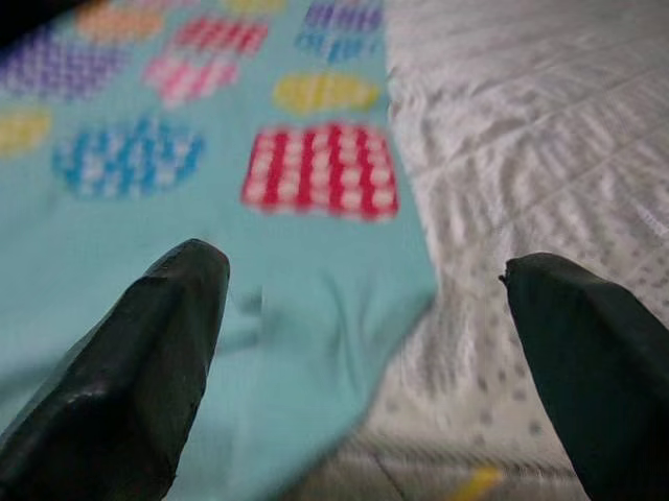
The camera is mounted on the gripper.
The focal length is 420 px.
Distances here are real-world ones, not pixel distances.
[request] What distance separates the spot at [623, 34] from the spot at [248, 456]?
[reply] approximately 1010 mm
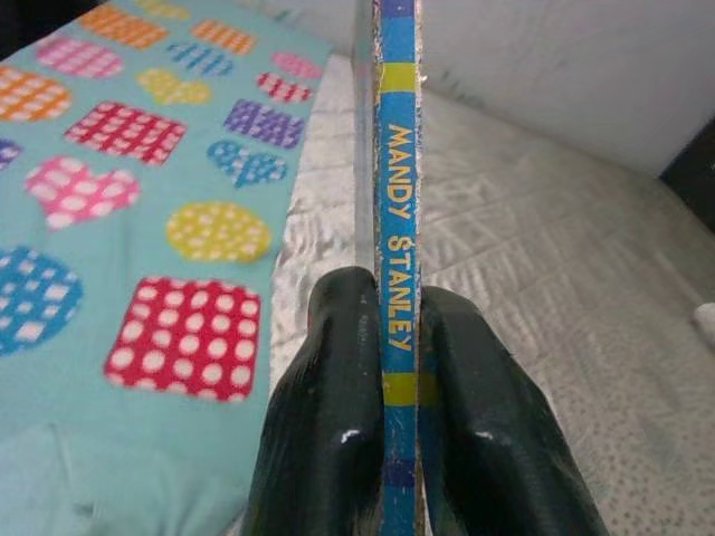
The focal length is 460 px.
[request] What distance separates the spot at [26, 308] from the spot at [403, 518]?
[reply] approximately 464 mm
